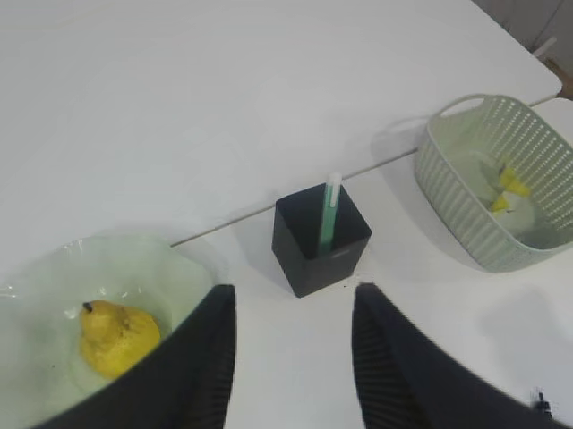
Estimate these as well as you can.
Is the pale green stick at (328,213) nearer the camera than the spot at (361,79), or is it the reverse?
The pale green stick at (328,213) sits closer.
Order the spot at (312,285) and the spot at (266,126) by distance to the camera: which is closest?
The spot at (312,285) is nearer the lens.
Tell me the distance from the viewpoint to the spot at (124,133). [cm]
Maybe 60.7 centimetres.
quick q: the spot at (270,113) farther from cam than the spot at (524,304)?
Yes
